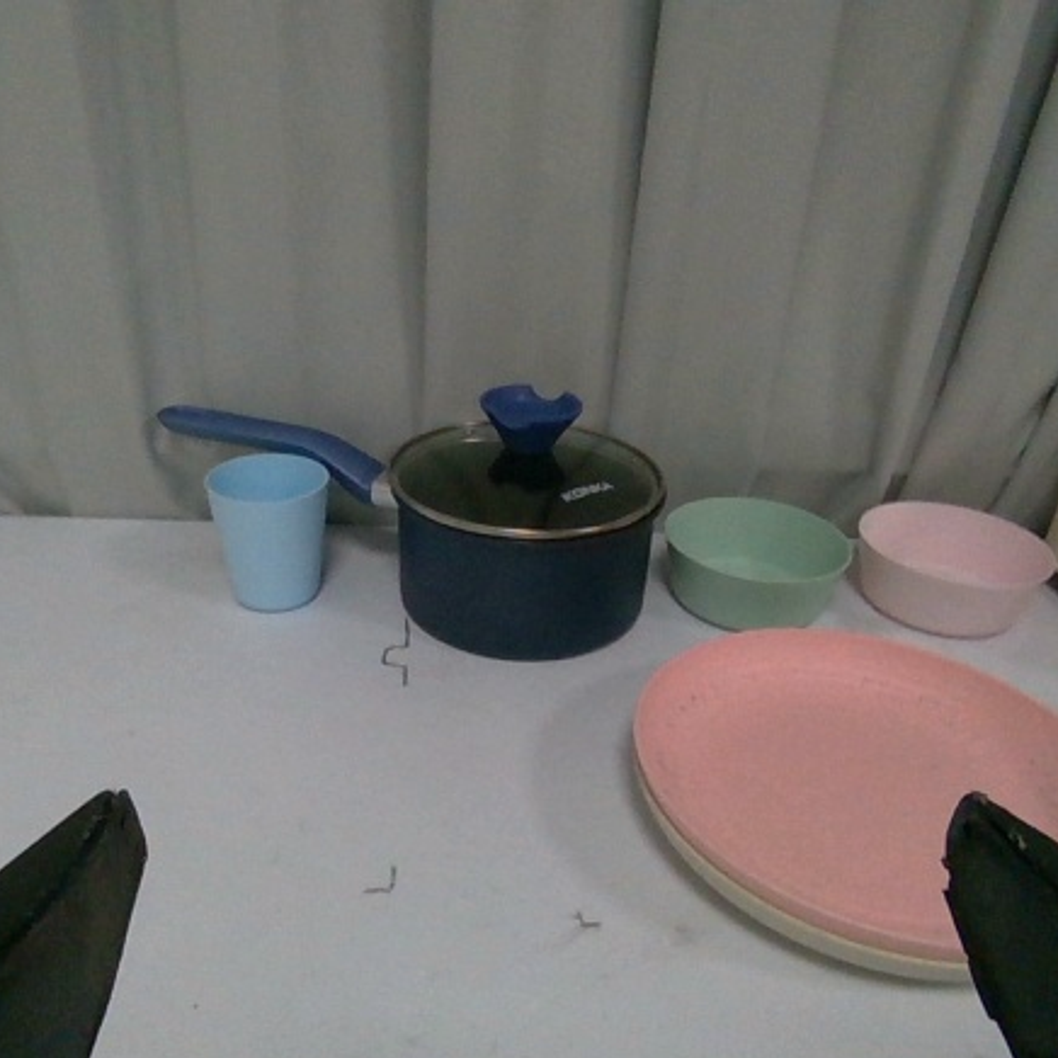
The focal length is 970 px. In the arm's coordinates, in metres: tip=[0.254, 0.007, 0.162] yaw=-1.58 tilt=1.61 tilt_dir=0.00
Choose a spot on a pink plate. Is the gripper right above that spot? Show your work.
Pink plate: at (811, 758)
Going straight down, the gripper lands: below the image
Gap right in the image: about 0.189 m
Gap up in the image: about 0.315 m
Image right, in the arm's axes = (cos(yaw), sin(yaw)) = (cos(-1.58), sin(-1.58)) = (-0.009, -1.000)
Image up, in the arm's axes = (-sin(yaw), cos(yaw)) = (1.000, -0.009)
Move = gap right * image right + gap up * image up = 0.189 * (-0.009, -1.000) + 0.315 * (1.000, -0.009) = (0.313, -0.192) m
New position = tip + move = (0.254, 0.007) + (0.313, -0.192) = (0.567, -0.185) m
Length of the move = sqrt(0.313^2 + (-0.192)^2) = 0.367 m
Lined up (within 0.02 m)? 0.367 >= 0.02, so no
